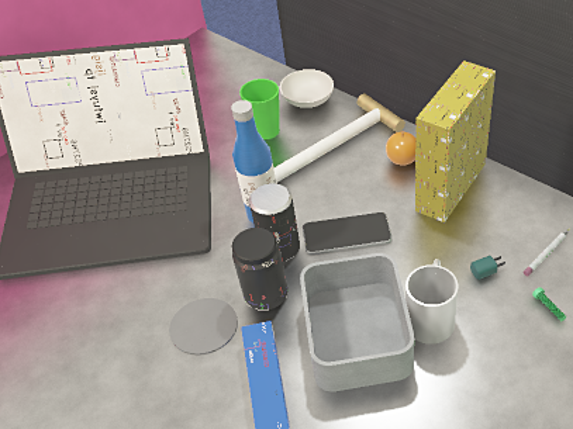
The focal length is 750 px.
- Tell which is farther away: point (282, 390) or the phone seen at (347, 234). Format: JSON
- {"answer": "phone seen at (347, 234)"}
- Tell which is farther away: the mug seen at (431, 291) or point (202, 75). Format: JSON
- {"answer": "point (202, 75)"}
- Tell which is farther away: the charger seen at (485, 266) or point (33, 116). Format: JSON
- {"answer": "point (33, 116)"}
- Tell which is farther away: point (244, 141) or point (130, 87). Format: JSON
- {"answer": "point (130, 87)"}
